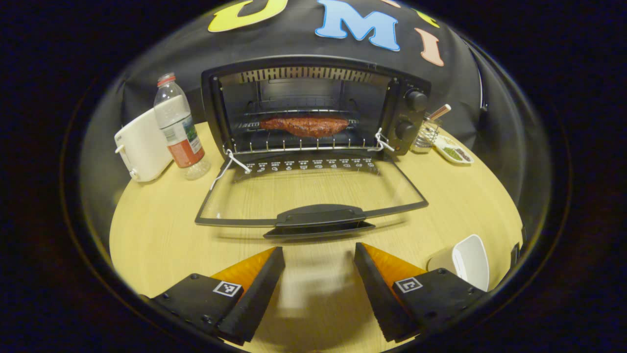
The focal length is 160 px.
distance camera the spot at pixel x=335, y=214
(Unit: cm) No need to be exact. Don't use digits. Answer: fifteen centimetres
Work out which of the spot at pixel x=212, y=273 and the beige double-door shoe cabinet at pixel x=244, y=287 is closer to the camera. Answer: beige double-door shoe cabinet not visible
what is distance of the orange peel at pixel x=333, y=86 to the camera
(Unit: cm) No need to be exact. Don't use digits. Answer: no orange peel in view
Estimate how far the spot at pixel x=407, y=144 lies from the door at pixel x=313, y=193 in the physical scene. (Unit: cm) No need to be exact. Don't use digits. Answer: twenty-one centimetres
